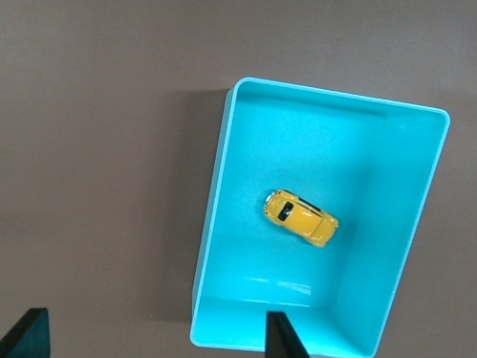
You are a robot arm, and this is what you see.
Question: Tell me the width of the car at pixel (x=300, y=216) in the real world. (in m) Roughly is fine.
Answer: 0.04

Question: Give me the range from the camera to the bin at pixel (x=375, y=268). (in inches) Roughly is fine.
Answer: 18

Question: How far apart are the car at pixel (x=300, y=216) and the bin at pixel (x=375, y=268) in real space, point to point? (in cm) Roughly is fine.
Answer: 11

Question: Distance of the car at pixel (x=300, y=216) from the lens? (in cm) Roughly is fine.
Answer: 48

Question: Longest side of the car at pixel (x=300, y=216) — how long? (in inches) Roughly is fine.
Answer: 4

